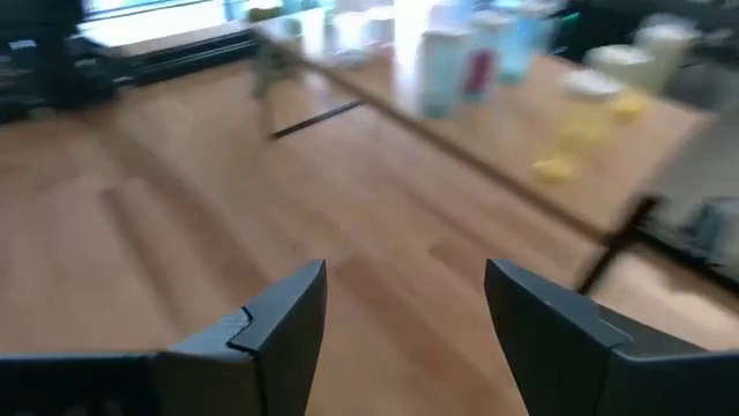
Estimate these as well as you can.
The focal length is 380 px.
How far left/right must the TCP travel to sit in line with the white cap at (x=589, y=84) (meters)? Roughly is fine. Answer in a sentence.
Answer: Compared with the fingertips, the white cap at (x=589, y=84) sits off to the side by 0.18 metres right.
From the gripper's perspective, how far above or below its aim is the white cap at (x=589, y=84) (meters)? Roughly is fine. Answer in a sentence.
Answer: Measured in the wrist cam image, the white cap at (x=589, y=84)'s vertical distance from the end effector's aim line is 0.04 metres up.
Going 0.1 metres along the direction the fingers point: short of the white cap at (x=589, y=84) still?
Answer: yes
